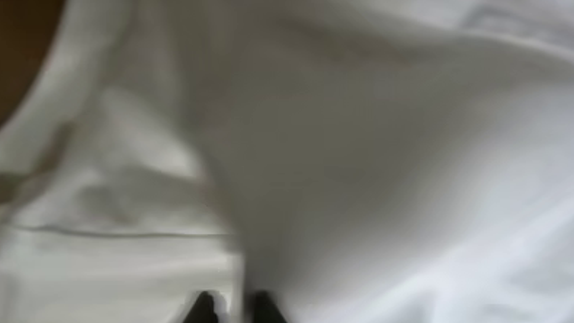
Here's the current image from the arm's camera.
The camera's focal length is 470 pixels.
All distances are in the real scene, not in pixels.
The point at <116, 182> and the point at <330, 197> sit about 7.7 centimetres from each other.
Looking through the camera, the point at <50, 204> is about 15.3 centimetres away.
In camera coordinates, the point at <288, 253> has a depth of 17.7 centimetres.
